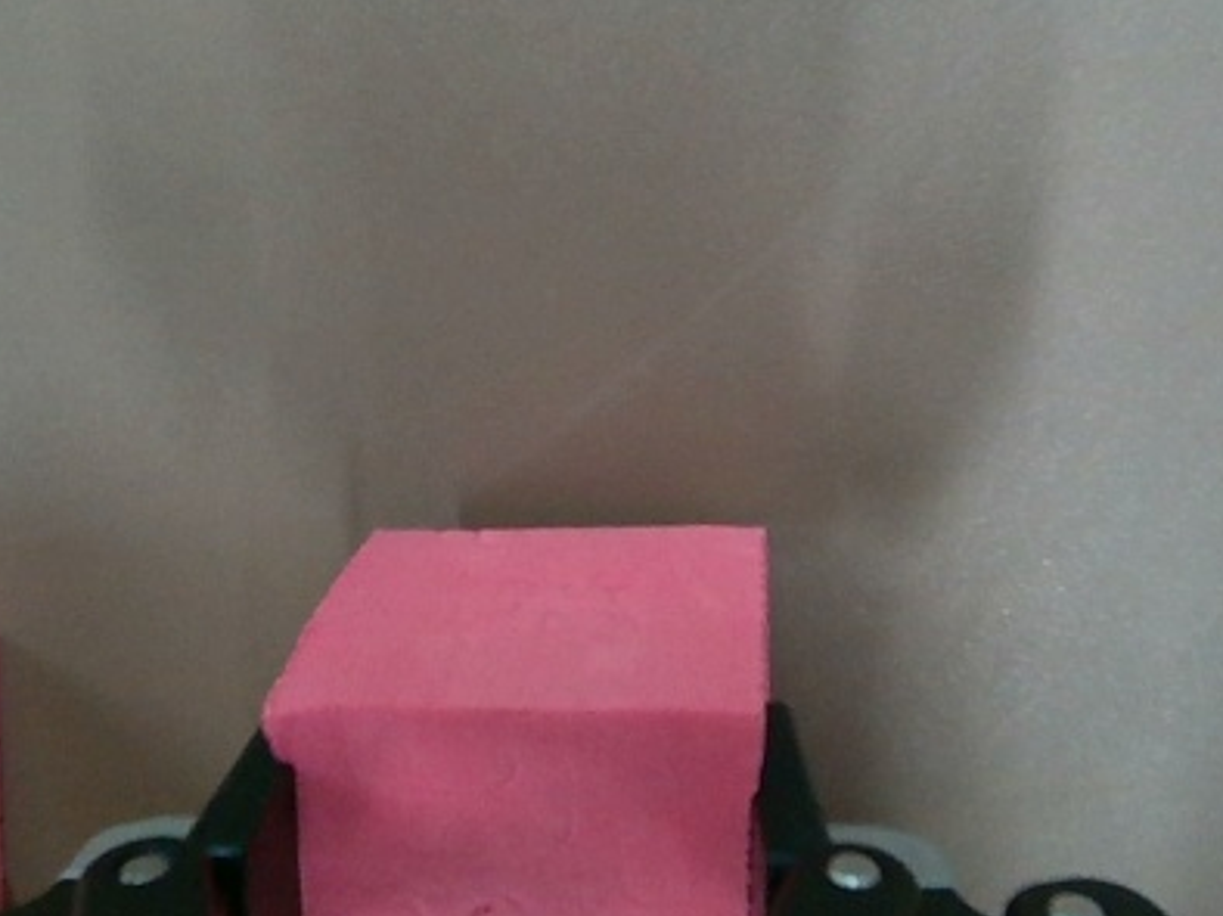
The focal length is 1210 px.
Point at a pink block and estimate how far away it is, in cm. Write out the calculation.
Pixel: (516, 712)
Endpoints: (299, 805), (749, 805)
Span in pixels = 749 - 299 = 450 px
True span ≈ 5.2 cm
Depth = focal length · true span / span in pixels = 1210 · 5.2 / 450 = 14.0 cm
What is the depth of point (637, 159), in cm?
18.1
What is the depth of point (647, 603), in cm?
15.9
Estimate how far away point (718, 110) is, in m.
0.177
